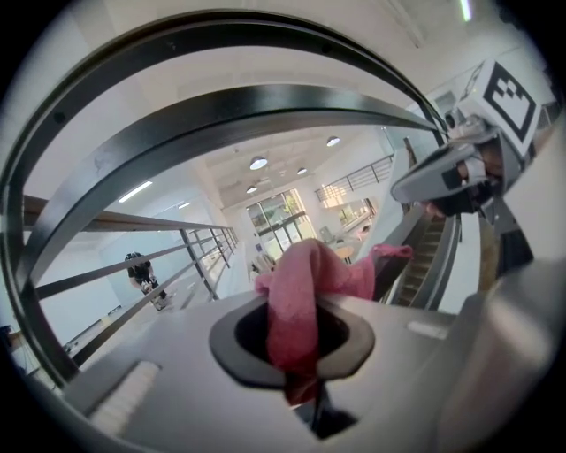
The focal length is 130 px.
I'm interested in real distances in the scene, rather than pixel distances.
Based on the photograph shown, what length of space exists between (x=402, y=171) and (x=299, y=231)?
599.9cm

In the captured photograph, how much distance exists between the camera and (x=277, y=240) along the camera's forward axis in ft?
24.928

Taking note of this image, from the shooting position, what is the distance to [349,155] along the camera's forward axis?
5215 mm

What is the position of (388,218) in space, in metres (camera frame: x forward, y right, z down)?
(2.409, 2.194, -0.073)

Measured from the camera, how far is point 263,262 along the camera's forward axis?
688.9cm

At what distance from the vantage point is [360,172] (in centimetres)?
501.3

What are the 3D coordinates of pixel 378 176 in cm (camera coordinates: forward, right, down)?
(441.3, 360.5, -174.7)

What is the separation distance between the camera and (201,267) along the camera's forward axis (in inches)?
43.36

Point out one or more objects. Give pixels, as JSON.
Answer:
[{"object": "cloth", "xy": [306, 272]}]

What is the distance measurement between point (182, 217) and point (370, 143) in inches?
286.09

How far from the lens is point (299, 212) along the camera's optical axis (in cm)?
793.4

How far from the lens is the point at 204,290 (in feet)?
3.610

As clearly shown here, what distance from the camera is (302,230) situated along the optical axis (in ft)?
26.067

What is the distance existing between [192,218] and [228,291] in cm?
357.7
